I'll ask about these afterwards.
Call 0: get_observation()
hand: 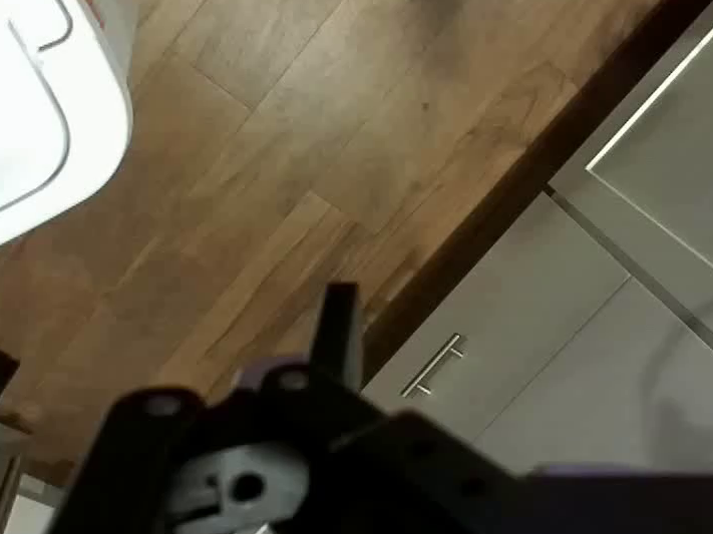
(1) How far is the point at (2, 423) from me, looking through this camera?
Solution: Around 1.32 m.
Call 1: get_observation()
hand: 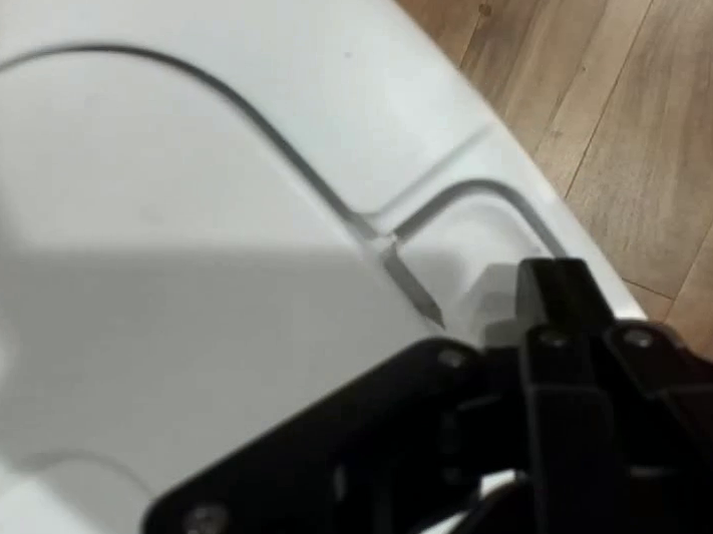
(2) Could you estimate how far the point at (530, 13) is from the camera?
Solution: The point at (530, 13) sits about 0.71 m away.
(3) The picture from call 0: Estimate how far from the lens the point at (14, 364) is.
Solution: 1.27 m or so.
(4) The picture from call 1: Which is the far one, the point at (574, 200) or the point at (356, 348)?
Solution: I think the point at (574, 200).
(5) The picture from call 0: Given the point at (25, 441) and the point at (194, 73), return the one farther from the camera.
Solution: It's the point at (25, 441).
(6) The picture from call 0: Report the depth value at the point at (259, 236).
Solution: It's roughly 1.26 m from the lens.
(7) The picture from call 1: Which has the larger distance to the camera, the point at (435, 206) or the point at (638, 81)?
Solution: The point at (638, 81) is further away.
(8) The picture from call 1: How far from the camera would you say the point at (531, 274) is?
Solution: About 0.16 m.
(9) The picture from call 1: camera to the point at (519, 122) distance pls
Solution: 0.73 m or so.
